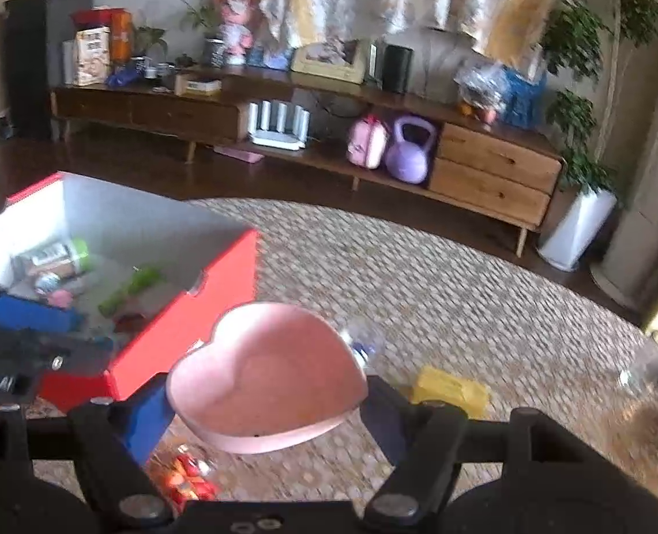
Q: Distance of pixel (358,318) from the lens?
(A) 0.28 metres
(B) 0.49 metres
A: (B) 0.49 metres
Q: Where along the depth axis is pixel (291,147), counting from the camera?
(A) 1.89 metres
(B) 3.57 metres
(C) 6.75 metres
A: (A) 1.89 metres
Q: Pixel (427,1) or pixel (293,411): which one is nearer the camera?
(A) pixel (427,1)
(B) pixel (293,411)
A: (B) pixel (293,411)
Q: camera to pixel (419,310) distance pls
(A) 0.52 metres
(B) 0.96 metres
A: (A) 0.52 metres
